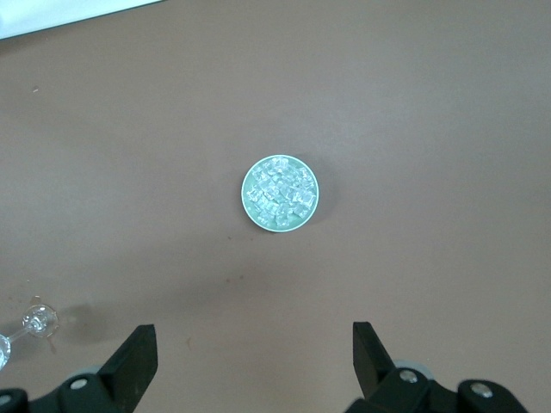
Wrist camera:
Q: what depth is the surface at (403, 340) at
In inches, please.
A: 25.7 inches
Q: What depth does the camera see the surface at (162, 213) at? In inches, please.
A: 25.2 inches
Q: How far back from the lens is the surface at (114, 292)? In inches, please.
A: 25.9 inches
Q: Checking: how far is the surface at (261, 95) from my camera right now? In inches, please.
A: 24.2 inches
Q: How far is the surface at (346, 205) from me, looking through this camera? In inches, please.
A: 24.8 inches
